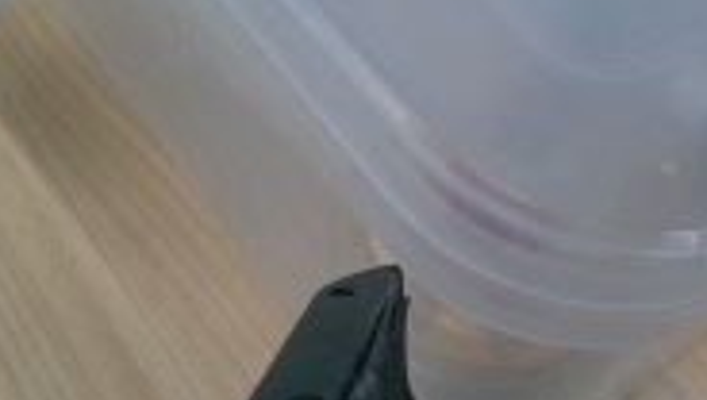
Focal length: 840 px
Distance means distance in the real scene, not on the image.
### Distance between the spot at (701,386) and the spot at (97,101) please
about 17.7 cm

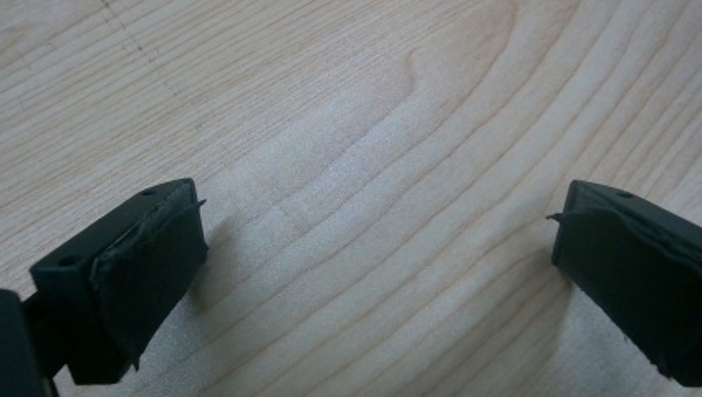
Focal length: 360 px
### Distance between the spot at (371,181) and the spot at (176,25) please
about 9.1 cm

